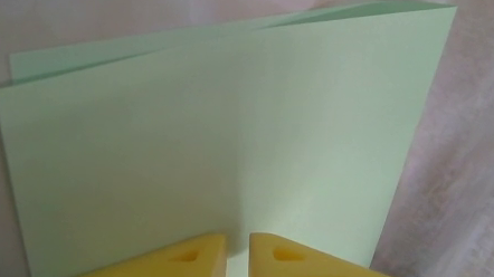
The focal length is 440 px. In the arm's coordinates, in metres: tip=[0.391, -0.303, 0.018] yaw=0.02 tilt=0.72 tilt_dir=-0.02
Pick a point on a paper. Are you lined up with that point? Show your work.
Paper: pixel (276, 130)
Spot straight below the gripper: (228, 247)
Error right in the picture ≈ 0.013 m
Error up in the picture ≈ 0.026 m
Picture right, in the arm's axes = (cos(yaw), sin(yaw)) = (cos(0.02), sin(0.02)) = (1.000, 0.020)
Picture up, in the arm's axes = (-sin(yaw), cos(yaw)) = (-0.020, 1.000)
Move = error right × picture right + error up × picture up = 0.013 × (1.000, 0.020) + 0.026 × (-0.020, 1.000) = (0.012, 0.026) m
New position = tip + move = (0.391, -0.303) + (0.012, 0.026) = (0.403, -0.277) m
Length of the move = √(0.012² + 0.026²) = 0.029 m
Lined up (within 0.02 m)? 0.029 ≥ 0.02, so no
